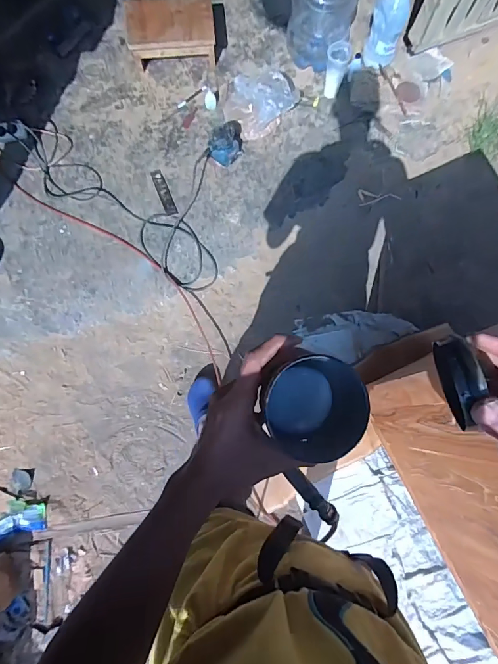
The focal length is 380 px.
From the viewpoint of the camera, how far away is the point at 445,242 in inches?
59.72

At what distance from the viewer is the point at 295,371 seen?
1.266 feet

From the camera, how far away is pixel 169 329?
138.0cm

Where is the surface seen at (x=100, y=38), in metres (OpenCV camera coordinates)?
(-0.582, -1.147, 1.503)

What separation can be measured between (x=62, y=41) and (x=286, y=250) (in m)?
1.153

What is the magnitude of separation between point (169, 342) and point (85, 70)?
3.625 feet

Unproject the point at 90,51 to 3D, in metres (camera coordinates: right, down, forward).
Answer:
(-0.618, -1.092, 1.498)

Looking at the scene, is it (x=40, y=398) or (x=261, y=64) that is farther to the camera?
(x=261, y=64)

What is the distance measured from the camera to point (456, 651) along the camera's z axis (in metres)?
1.188

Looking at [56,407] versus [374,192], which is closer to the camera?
[56,407]

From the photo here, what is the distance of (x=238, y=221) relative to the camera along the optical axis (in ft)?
4.596

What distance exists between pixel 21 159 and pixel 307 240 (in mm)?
1075

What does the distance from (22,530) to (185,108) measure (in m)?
1.594

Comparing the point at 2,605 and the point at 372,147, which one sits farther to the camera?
the point at 372,147

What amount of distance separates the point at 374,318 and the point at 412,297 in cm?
17.0

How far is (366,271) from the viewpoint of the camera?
1.485 meters

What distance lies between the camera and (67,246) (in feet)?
4.397

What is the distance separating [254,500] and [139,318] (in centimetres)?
73.4

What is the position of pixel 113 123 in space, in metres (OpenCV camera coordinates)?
(-0.508, -0.785, 1.446)

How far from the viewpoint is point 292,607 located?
0.338 metres

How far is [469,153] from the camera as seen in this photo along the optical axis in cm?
155.9
